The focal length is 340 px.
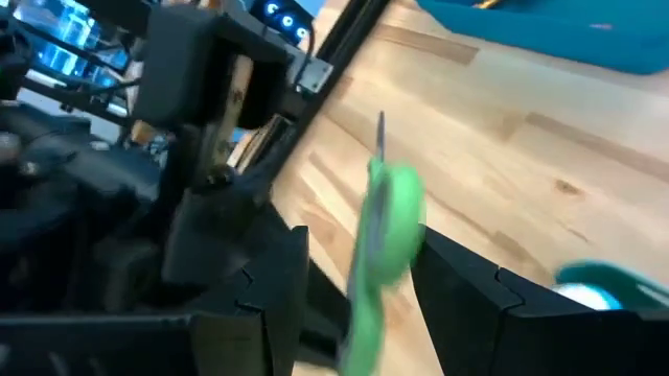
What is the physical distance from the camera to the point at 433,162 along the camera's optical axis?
0.38m

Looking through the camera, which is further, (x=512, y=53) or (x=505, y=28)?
(x=512, y=53)

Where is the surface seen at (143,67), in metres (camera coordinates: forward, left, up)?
(0.105, 0.059, 0.036)

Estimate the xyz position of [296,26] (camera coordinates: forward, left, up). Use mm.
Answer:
(2139, 232, 999)

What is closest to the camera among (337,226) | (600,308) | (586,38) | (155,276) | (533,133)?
(155,276)

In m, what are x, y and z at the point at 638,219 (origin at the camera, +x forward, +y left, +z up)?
(0.243, -0.221, -0.026)

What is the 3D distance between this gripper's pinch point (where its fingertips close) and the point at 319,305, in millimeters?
31

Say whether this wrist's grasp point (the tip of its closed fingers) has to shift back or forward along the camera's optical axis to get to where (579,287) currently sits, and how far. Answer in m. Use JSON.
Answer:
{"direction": "forward", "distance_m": 0.067}

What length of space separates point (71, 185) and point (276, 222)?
0.247ft

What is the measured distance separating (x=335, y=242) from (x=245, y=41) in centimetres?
35.3

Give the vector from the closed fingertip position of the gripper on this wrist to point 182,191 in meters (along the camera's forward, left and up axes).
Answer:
(0.015, 0.066, 0.016)

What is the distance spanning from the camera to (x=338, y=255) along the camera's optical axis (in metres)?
0.43

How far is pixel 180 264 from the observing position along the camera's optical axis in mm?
115

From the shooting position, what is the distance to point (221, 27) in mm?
101

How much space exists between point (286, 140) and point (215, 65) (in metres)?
0.45

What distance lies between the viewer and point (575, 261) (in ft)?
0.85

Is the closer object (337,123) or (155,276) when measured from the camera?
(155,276)

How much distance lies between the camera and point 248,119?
152 millimetres

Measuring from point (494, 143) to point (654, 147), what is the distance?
0.12m

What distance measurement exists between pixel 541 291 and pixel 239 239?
9.9 centimetres

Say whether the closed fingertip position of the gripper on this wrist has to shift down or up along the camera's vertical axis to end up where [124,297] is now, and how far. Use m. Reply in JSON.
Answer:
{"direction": "down", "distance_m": 0.021}

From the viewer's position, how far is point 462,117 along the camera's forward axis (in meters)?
0.37

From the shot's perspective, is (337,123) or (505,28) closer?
(505,28)

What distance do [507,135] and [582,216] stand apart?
10.1cm

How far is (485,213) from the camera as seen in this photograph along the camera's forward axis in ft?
1.05

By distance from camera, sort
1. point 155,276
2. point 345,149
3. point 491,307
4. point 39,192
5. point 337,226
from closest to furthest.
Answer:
1. point 491,307
2. point 39,192
3. point 155,276
4. point 337,226
5. point 345,149

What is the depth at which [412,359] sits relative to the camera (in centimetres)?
32.4
